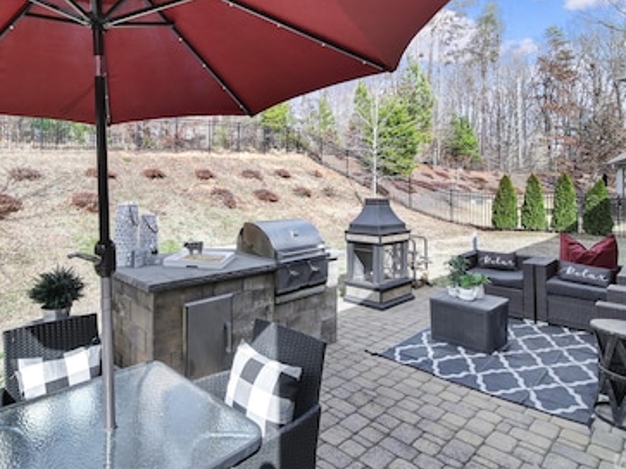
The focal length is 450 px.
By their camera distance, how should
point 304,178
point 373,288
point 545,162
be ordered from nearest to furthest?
point 373,288, point 304,178, point 545,162

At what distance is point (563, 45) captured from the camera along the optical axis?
81.6ft

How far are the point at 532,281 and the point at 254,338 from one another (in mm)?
4544

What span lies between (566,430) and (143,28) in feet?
12.6

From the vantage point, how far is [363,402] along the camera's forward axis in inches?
148

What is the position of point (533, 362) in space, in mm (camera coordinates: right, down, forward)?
(1982, 1151, 4746)

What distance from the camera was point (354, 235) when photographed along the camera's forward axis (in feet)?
21.3

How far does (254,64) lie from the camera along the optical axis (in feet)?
8.39

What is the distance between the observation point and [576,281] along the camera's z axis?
5703mm

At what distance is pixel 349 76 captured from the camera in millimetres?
2664

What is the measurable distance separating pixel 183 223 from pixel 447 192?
10615mm

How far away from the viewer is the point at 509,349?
200 inches

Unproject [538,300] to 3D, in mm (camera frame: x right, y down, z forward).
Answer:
(2576, 727, 5938)

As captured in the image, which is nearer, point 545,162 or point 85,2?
point 85,2

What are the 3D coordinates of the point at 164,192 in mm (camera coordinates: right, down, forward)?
(-4094, -1174, 11660)

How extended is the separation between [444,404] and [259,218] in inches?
344

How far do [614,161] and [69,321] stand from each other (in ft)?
67.2

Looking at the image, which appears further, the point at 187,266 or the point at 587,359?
the point at 587,359

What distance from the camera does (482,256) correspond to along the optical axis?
667cm

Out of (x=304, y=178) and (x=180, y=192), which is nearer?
(x=180, y=192)

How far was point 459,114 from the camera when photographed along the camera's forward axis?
28296mm

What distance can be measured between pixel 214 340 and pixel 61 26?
2.33 metres

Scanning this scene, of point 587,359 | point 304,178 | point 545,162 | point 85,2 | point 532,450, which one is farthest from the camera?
point 545,162
